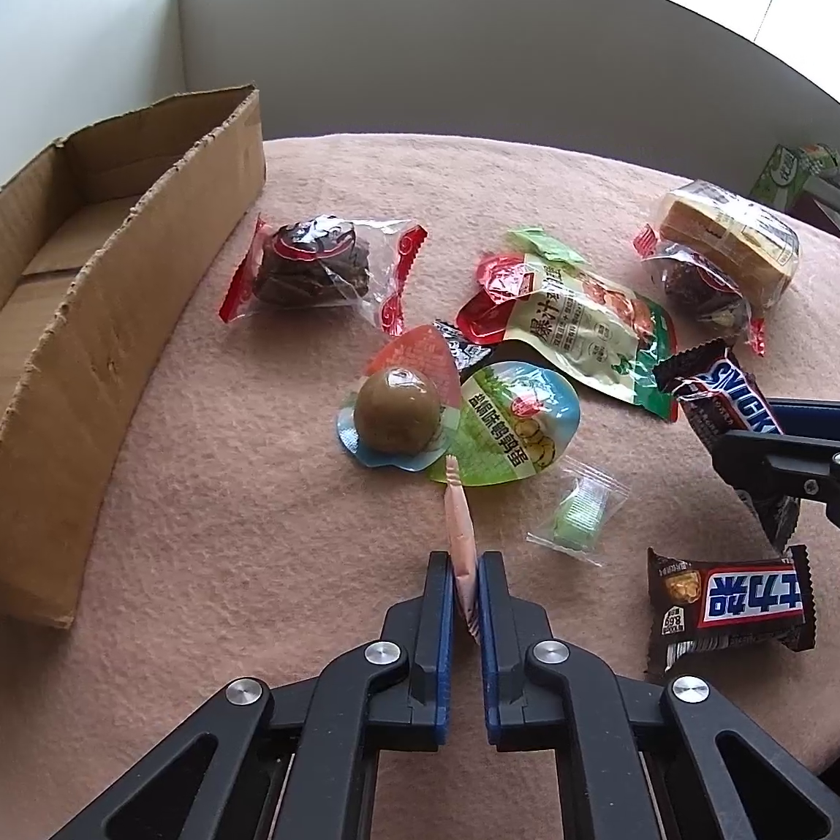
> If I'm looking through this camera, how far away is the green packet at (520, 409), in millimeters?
Close to 133 millimeters.
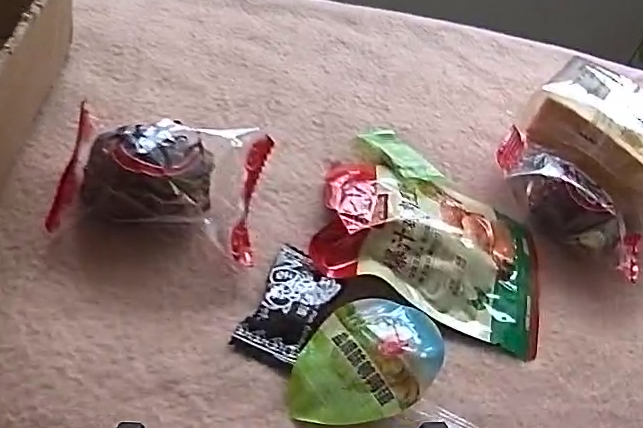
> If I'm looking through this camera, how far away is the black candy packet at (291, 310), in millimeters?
Close to 199 millimeters.
